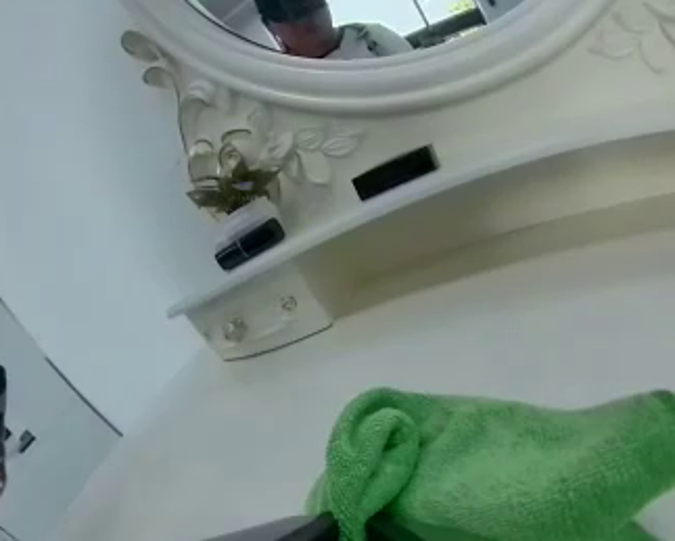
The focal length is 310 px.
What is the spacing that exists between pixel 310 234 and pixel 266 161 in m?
0.16

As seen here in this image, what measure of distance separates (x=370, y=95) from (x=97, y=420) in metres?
1.44

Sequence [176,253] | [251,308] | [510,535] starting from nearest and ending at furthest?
[510,535], [251,308], [176,253]

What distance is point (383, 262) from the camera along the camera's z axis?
36.3 centimetres

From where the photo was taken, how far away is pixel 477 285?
0.782ft

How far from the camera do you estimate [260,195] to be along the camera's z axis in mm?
336

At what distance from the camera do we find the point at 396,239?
0.35 m

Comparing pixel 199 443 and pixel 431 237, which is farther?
pixel 431 237

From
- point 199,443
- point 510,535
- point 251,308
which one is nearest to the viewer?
point 510,535

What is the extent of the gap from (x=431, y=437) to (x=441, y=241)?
0.26 meters

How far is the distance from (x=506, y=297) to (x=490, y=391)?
8.7 centimetres

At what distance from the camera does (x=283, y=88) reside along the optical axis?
310 millimetres

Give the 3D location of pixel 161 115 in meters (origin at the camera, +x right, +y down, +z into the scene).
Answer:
(-0.244, -0.227, 0.419)

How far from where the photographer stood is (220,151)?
1.171ft

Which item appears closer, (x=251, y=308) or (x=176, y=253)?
(x=251, y=308)

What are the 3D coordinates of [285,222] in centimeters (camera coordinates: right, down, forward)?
(-6.2, -5.8, 38.4)

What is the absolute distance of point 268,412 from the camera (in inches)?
8.72

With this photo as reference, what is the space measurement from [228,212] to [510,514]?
0.34m

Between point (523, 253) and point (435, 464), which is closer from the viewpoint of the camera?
point (435, 464)

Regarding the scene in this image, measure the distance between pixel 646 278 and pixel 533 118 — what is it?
7.00 inches

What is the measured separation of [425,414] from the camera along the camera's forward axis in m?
0.11

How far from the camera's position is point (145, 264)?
555 mm

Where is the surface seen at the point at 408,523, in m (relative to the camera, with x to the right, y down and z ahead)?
(0.023, 0.082, 0.080)
